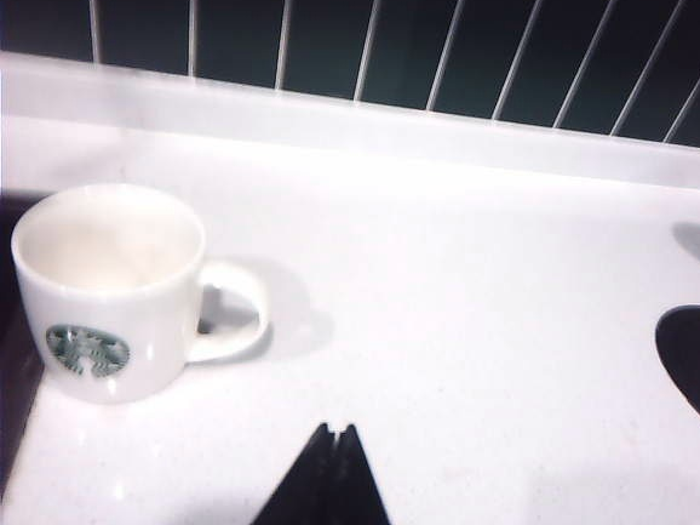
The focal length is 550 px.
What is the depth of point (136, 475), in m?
0.28
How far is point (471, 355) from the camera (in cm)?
39.7
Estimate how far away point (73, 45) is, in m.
0.47
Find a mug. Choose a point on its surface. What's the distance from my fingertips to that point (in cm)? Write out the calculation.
Where the fingertips would meet: at (343, 447), depth ≈ 9.6 cm
Mug: at (114, 270), depth ≈ 29.5 cm
Ahead = object depth - fingertip depth = 29.5 - 9.6 = 19.9 cm
Right of the fingertips ≈ -14.0 cm
Down from the fingertips ≈ -1.7 cm
Distance = √(ahead² + right² + down²) = √(19.9² + (-14.0)² + (-1.7)²) = 24.4 cm
